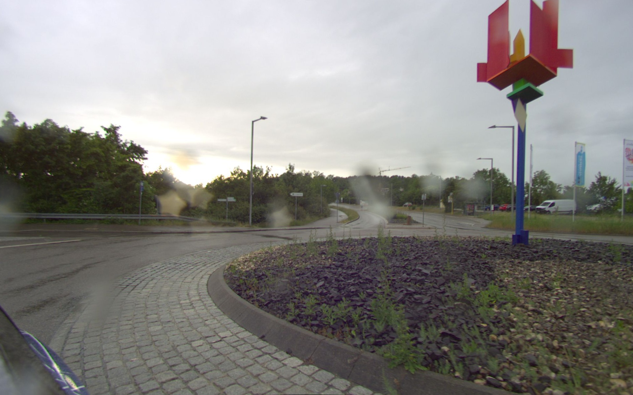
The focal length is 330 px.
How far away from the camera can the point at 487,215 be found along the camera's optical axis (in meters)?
49.6

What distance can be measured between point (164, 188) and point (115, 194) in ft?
31.0

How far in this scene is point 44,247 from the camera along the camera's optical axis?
12836mm

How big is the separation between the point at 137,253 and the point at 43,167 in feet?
56.4

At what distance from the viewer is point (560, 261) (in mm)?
6363

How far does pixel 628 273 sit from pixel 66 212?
92.7 ft

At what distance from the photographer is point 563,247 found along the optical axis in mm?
8409

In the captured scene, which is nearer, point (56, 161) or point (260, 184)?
point (56, 161)

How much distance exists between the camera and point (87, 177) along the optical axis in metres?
27.3

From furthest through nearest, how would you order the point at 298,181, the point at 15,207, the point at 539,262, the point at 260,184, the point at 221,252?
the point at 298,181 > the point at 260,184 > the point at 15,207 > the point at 221,252 > the point at 539,262

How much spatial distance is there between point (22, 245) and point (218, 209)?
19764 mm

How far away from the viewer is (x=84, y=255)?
10.6 m

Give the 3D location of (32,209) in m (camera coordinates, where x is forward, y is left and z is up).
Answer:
(22.54, 19.13, -0.89)

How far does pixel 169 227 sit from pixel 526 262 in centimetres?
2179

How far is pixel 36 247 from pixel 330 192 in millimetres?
59969

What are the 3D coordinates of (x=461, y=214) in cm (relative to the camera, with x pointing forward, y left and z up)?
(6381, -2913, -338)

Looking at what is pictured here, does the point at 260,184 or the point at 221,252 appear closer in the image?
the point at 221,252

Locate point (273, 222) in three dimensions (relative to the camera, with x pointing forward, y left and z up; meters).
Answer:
(32.86, 3.81, -2.52)

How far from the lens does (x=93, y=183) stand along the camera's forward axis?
2372 centimetres

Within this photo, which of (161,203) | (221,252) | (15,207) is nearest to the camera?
(221,252)

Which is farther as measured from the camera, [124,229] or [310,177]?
[310,177]

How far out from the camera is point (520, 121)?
28.7 ft

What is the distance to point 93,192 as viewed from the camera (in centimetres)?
2317
